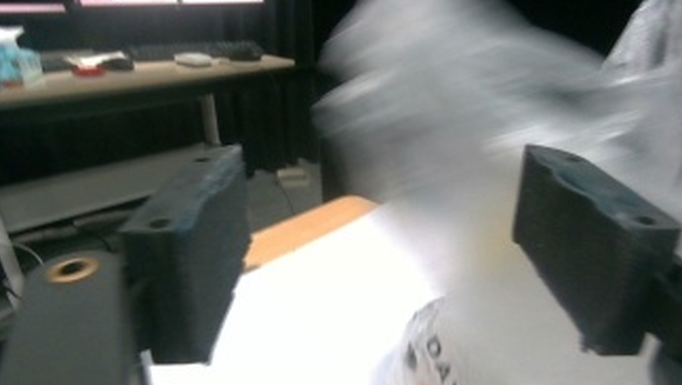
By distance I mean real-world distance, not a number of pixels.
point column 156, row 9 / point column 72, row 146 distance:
56cm.
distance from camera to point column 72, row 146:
164cm.
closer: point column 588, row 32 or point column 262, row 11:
Point column 588, row 32.
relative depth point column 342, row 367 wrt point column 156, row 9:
-119cm.
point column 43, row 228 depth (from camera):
159cm.
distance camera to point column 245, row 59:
149cm.
